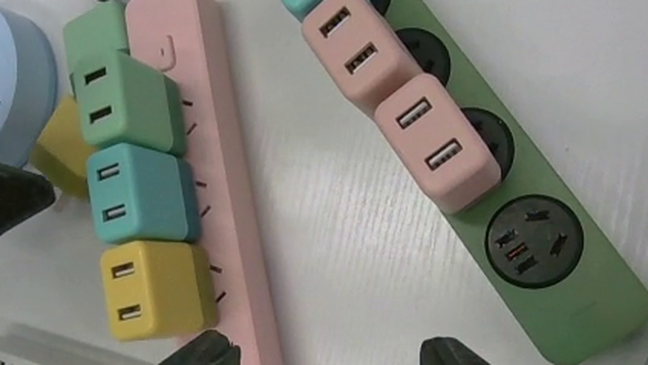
The green power strip at (578, 304) reaches the pink power strip at (176, 34) after moving, by the camera's directions, 17 centimetres to the left, 13 centimetres up and 7 centimetres forward.
Measured along the camera's axes, the move that sends the green power strip at (578, 304) to where the yellow USB plug at (160, 295) is comes to 16 centimetres to the left, 0 centimetres up and 2 centimetres forward.
